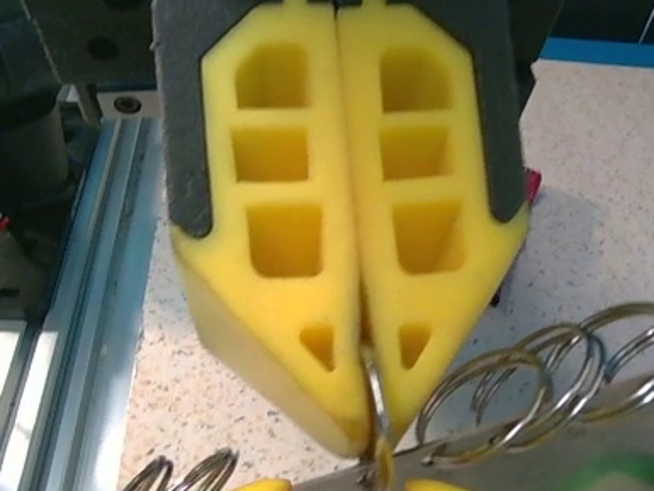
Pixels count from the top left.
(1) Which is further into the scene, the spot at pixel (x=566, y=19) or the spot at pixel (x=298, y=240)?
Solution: spot at pixel (x=566, y=19)
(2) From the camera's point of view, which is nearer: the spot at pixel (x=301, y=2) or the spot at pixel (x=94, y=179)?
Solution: spot at pixel (x=301, y=2)
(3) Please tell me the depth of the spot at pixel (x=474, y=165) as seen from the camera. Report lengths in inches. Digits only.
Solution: 3.8
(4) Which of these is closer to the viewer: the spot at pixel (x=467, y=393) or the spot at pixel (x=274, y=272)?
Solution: spot at pixel (x=274, y=272)
